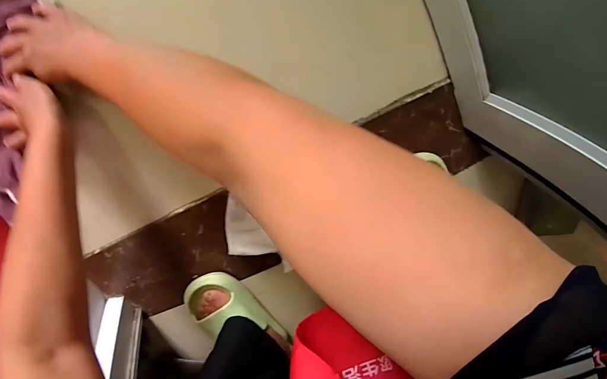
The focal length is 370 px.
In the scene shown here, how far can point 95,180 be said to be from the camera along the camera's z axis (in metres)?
0.460

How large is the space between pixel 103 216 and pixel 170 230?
0.354 feet

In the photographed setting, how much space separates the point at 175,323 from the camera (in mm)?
599

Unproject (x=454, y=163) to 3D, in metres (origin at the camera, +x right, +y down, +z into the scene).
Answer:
(0.268, -0.044, 0.605)

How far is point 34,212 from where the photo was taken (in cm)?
25.1

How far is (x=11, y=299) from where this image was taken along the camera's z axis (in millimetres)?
203

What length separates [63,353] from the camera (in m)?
0.209

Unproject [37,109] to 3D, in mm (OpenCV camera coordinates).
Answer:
(-270, -85, 296)

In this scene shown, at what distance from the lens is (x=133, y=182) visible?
1.548 ft

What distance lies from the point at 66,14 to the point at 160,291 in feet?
1.506

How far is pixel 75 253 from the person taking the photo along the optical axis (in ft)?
0.888

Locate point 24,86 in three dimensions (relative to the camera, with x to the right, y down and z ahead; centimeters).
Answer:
(-31.0, -12.1, 31.1)

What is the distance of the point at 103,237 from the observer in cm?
50.4

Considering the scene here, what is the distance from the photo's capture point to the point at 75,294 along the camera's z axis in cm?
25.0

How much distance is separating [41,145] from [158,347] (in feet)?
1.661
